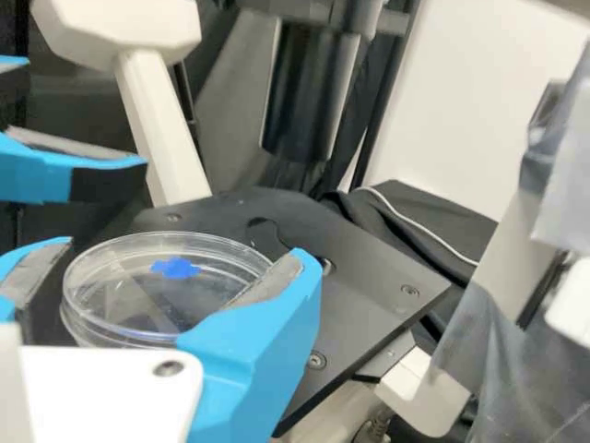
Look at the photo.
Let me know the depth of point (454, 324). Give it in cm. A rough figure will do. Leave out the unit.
18
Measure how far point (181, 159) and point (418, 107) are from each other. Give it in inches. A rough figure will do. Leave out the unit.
30
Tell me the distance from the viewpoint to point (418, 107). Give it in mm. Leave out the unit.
970
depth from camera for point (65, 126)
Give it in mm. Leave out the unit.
776
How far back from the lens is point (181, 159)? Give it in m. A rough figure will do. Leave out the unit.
0.34
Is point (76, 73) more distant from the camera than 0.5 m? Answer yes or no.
Yes
